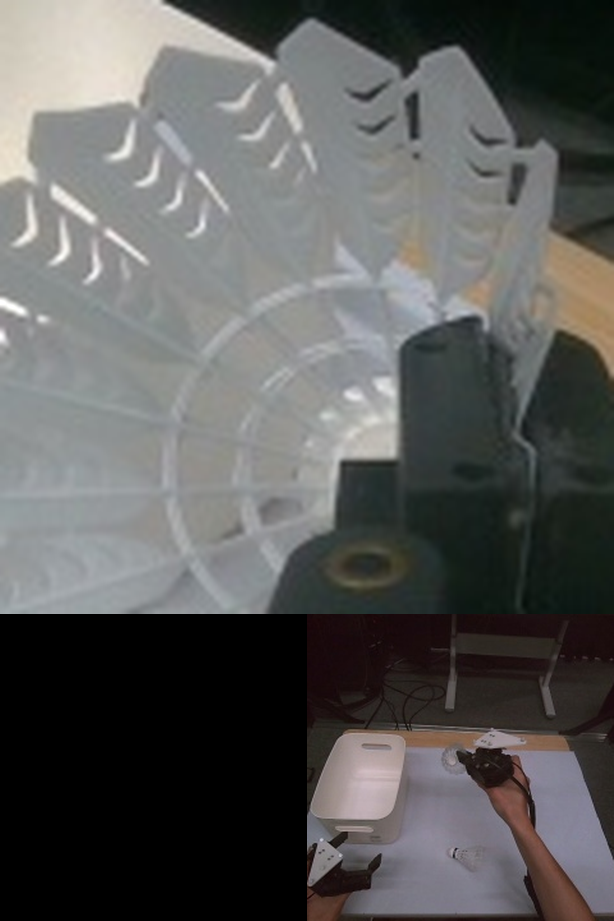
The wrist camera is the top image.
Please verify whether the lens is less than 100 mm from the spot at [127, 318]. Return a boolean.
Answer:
false
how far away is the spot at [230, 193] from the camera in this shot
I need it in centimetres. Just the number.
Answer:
16.3
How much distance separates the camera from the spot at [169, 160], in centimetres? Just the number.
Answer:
15.8
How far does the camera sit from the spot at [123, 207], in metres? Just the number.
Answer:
0.156
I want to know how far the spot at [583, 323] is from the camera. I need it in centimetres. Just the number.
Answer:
48.6
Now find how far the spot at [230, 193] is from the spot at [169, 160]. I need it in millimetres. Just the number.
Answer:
11
